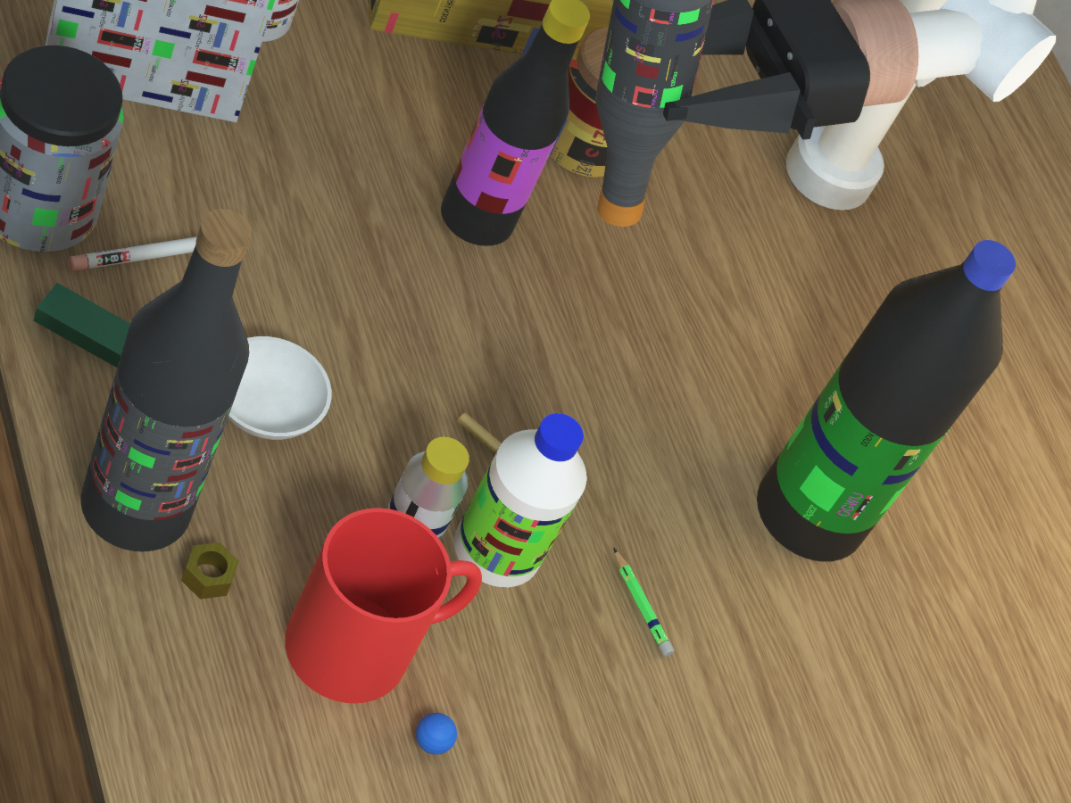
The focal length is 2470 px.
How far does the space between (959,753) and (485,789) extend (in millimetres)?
361

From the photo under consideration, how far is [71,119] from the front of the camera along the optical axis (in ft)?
5.51

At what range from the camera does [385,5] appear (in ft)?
6.50

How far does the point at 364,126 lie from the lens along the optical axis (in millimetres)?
1939

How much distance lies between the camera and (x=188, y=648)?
162.4 centimetres

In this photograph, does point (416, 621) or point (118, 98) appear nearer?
point (416, 621)

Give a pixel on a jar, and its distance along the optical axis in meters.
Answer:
(55, 145), 1.682 meters

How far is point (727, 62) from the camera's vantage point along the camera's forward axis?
2109 millimetres

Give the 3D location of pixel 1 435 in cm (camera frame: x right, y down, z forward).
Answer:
(-58.1, 3.7, 268.9)

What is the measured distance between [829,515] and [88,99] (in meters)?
0.60

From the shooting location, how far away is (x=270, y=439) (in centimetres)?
172.0

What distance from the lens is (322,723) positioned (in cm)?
162.2

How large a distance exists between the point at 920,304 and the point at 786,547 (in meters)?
0.26

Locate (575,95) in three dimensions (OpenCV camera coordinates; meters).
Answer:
(0.031, -0.238, 1.920)

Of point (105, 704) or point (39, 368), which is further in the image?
point (39, 368)

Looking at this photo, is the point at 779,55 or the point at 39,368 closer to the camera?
the point at 779,55

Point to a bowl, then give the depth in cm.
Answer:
[280, 391], 176.2 cm

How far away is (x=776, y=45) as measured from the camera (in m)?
1.58

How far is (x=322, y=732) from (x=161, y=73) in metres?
0.54
